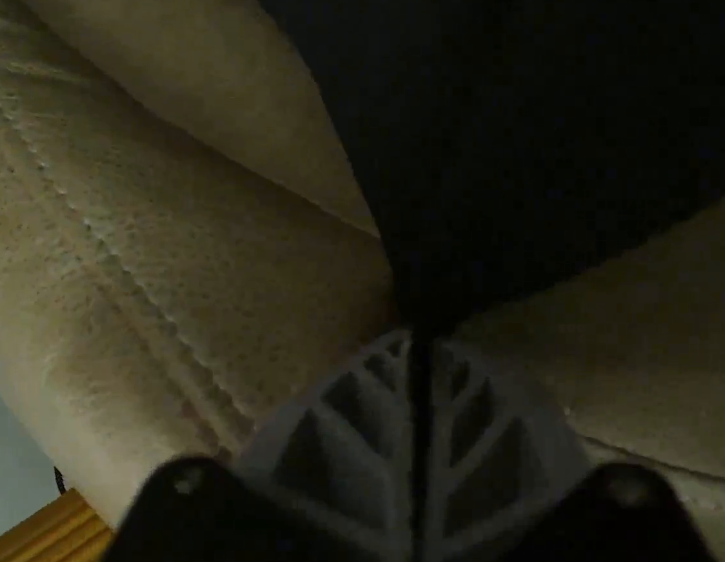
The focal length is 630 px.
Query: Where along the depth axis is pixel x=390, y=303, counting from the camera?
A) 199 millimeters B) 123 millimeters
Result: B) 123 millimeters
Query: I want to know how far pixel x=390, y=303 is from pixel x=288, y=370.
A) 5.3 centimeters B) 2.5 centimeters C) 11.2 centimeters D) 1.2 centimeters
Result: B) 2.5 centimeters
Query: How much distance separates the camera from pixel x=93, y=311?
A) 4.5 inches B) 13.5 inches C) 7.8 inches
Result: A) 4.5 inches
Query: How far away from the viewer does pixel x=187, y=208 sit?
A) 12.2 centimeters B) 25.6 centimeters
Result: A) 12.2 centimeters
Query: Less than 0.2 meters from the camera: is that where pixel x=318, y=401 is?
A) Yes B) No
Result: A) Yes
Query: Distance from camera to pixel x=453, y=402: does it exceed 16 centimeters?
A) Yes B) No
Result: B) No
